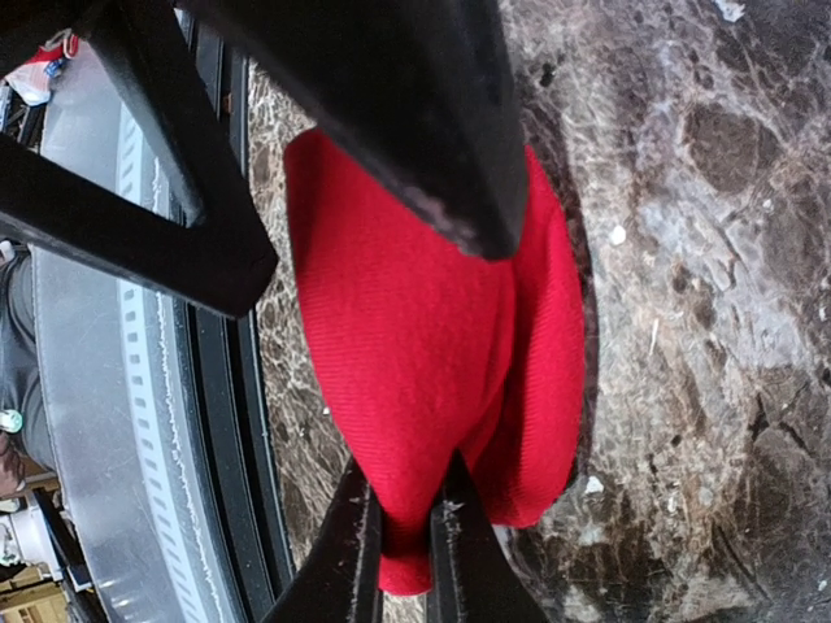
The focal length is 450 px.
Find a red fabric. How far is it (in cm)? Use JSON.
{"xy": [446, 351], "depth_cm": 6.6}
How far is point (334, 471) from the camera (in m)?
0.118
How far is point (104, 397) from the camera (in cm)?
23.7
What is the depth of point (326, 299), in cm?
7.1
